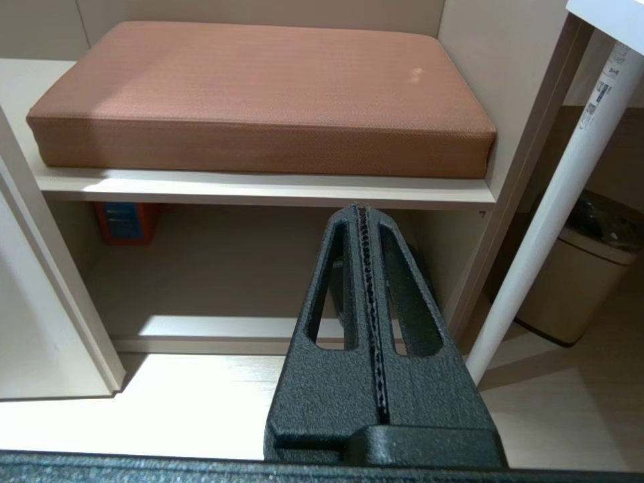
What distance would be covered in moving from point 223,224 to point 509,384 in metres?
0.757

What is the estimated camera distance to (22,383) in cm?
76.8

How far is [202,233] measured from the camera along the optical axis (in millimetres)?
1075

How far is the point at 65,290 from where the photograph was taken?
0.637 meters

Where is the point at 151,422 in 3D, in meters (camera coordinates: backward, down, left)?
(-0.796, 0.338, 0.319)

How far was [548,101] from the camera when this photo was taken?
54.3 centimetres

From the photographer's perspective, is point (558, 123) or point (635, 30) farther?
point (558, 123)

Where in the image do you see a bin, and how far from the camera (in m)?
(578, 282), 0.857 m

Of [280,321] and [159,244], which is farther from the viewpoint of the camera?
[159,244]

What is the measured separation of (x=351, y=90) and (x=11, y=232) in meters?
0.527

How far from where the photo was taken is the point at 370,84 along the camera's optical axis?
0.720 metres

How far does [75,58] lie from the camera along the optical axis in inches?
38.12

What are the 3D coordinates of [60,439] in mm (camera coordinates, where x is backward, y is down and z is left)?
(-761, 357, 472)

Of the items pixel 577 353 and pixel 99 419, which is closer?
pixel 99 419

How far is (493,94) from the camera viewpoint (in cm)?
66.7

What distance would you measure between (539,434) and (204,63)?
0.924 meters

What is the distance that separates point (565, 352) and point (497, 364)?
0.169 metres

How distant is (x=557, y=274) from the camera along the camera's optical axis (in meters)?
0.877
